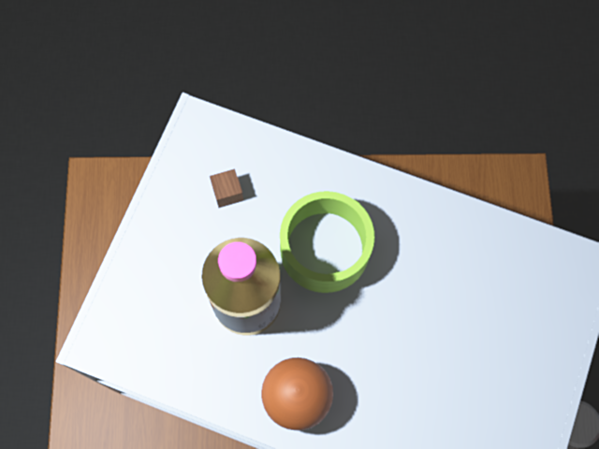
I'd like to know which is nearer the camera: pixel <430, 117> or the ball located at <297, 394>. the ball located at <297, 394>
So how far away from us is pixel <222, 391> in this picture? 80.0 centimetres
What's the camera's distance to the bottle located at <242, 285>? 68.6 centimetres
